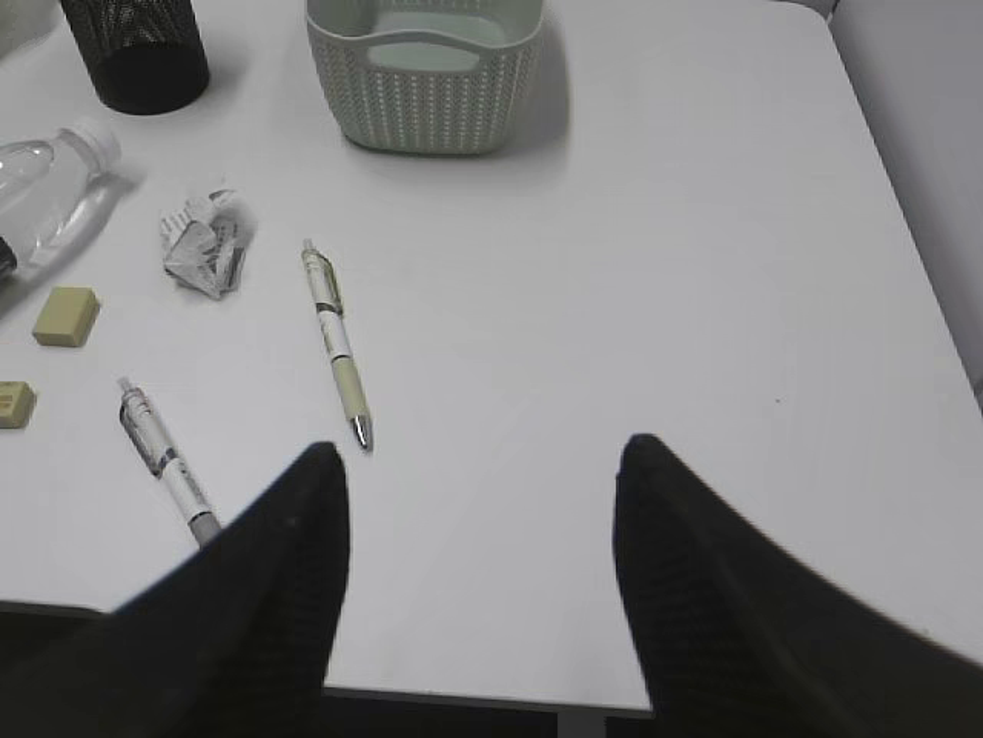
Measured at the fingertips, my distance to the pen at column 335, row 343 is 30 cm.
Seen from the wrist camera, the basket at column 423, row 79 is offset from the fingertips by 3 cm to the left.
To reach the waste paper at column 205, row 248, the hand has to go left.
Projected onto the approach axis, the distance from the fingertips to the waste paper at column 205, row 248 comes to 33 cm.
